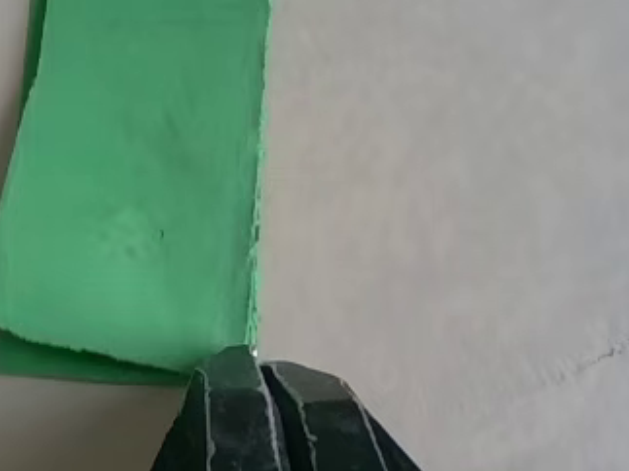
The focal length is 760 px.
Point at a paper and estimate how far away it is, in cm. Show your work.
Pixel: (121, 271)
Opposite edges: (28, 94), (262, 107)
Size in the image = sqrt((262 - 28)**2 + (107 - 94)**2) = 234 px
Physical size ~ 3.7 cm
Distance from the camera = focal length * physical size / size in the image = 760 * 3.7 / 234 = 12.0 cm
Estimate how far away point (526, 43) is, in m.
0.139
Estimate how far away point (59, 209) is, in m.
0.113
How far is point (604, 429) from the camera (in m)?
0.112
